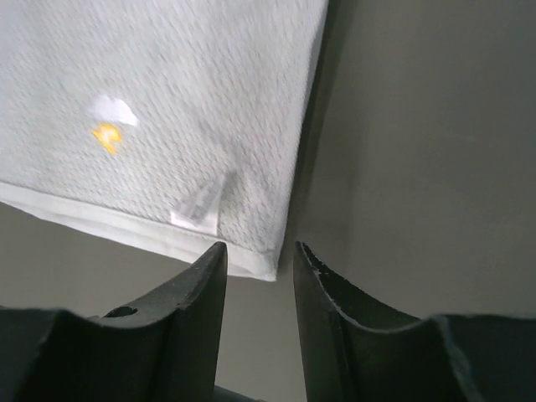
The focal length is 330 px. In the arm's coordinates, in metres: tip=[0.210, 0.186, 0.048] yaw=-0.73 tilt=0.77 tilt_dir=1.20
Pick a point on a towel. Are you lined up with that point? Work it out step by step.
Towel: pixel (152, 113)
Where the gripper would land, going straight down: (279, 231)
Gap right in the image ≈ -0.074 m
Gap up in the image ≈ 0.064 m
Image right, in the arm's axes = (cos(yaw), sin(yaw)) = (cos(-0.73), sin(-0.73)) = (0.745, -0.667)
Image up, in the arm's axes = (-sin(yaw), cos(yaw)) = (0.667, 0.745)
Move = gap right * image right + gap up * image up = -0.074 * (0.745, -0.667) + 0.064 * (0.667, 0.745) = (-0.012, 0.097) m
New position = tip + move = (0.210, 0.186) + (-0.012, 0.097) = (0.198, 0.283) m
Length of the move = sqrt((-0.012)^2 + 0.097^2) = 0.098 m
Lined up (within 0.02 m)? 0.098 >= 0.02, so no
